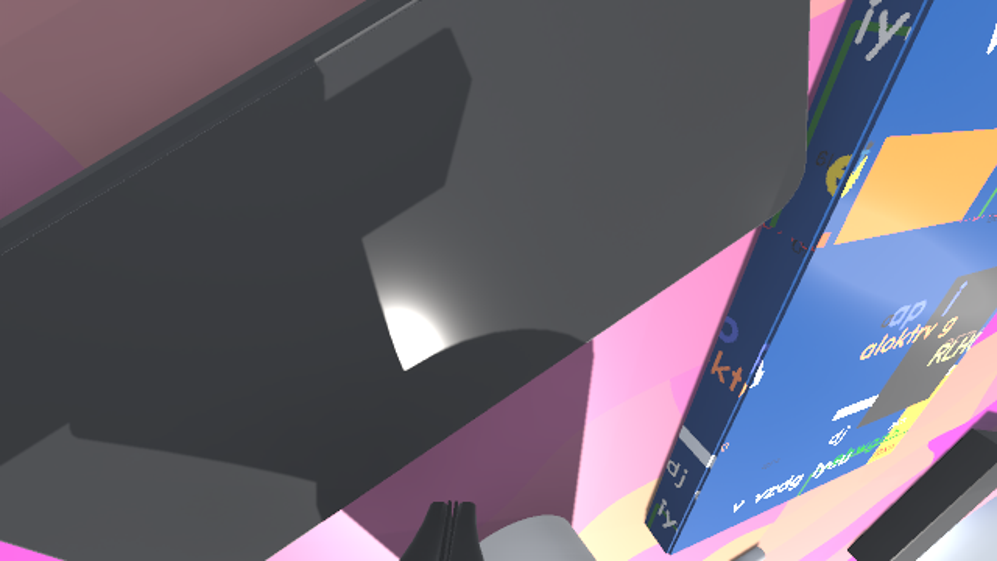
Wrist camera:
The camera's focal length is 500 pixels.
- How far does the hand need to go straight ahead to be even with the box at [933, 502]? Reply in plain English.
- Along the gripper's pointing direction, the box at [933, 502] lies ahead of the fingertips by 200 mm.
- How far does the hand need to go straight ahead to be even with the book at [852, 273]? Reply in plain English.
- Along the gripper's pointing direction, the book at [852, 273] lies ahead of the fingertips by 23 mm.
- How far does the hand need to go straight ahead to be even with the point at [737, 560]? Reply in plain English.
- Along the gripper's pointing direction, the point at [737, 560] lies ahead of the fingertips by 127 mm.
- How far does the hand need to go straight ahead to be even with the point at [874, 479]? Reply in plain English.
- Along the gripper's pointing direction, the point at [874, 479] lies ahead of the fingertips by 166 mm.
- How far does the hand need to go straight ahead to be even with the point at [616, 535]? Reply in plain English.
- Along the gripper's pointing direction, the point at [616, 535] lies ahead of the fingertips by 60 mm.
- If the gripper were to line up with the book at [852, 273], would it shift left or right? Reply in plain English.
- Aligning the TCP with the book at [852, 273] requires a shift to the right.
